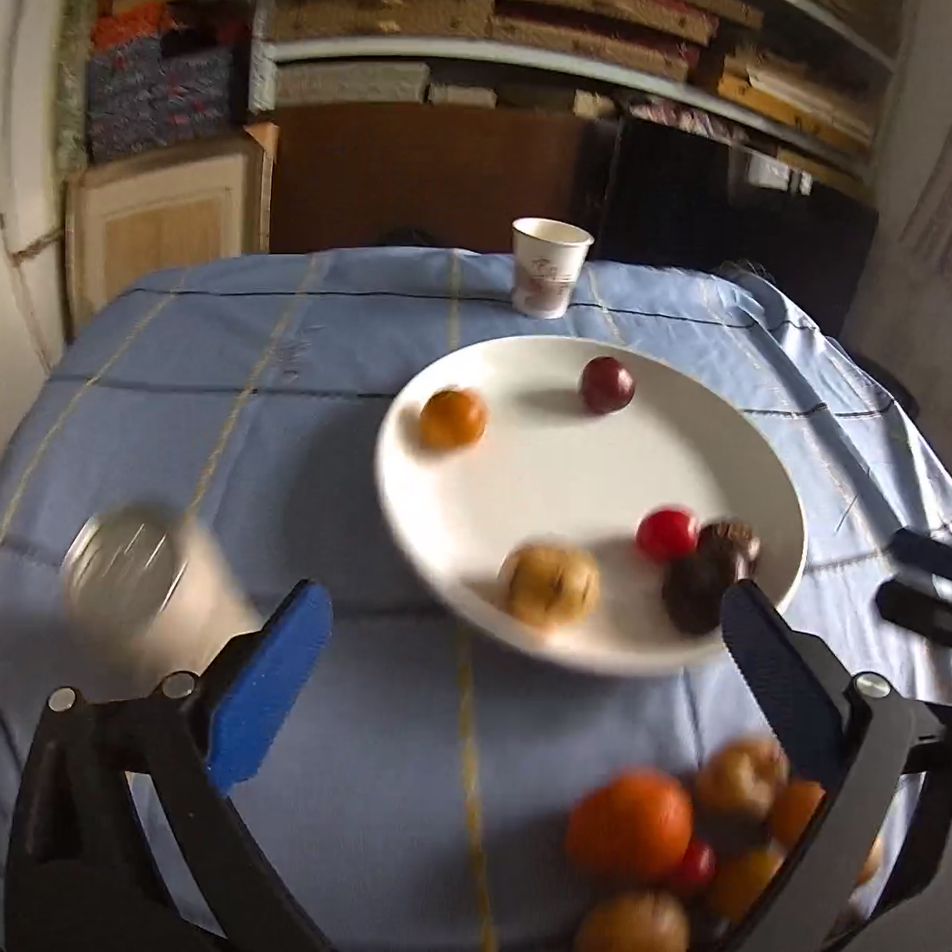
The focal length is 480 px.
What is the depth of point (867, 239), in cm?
118.5
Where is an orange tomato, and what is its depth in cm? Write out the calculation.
Pixel: (452, 417)
Endpoints: (418, 420), (487, 420)
Size in the image = 487 - 418 = 69 px
Real size ≈ 4.0 cm
Depth = focal length · real size / size in the image = 480 · 4.0 / 69 = 27.8 cm
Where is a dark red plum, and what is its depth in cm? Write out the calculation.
Pixel: (609, 385)
Endpoints: (597, 357), (615, 411)
Size in the image = √((615 - 597)² + (411 - 357)²) = 57 px
Real size ≈ 3.9 cm
Depth = focal length · real size / size in the image = 480 · 3.9 / 57 = 32.8 cm
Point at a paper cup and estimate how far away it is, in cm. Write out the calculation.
Pixel: (550, 267)
Endpoints: (513, 268), (581, 268)
Size in the image = 581 - 513 = 68 px
Real size ≈ 6.3 cm
Depth = focal length · real size / size in the image = 480 · 6.3 / 68 = 44.5 cm
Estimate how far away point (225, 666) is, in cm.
7.0
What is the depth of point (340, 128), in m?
0.91
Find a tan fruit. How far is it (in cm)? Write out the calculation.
Pixel: (550, 584)
Endpoints: (503, 587), (599, 587)
Size in the image = 599 - 503 = 96 px
Real size ≈ 4.1 cm
Depth = focal length · real size / size in the image = 480 · 4.1 / 96 = 20.5 cm
